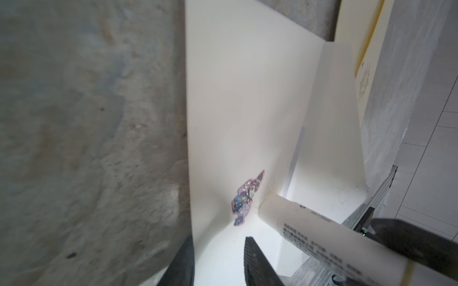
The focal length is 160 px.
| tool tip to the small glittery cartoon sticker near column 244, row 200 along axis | 2.4 cm |
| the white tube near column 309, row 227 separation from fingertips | 5.7 cm |
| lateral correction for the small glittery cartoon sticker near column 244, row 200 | right |
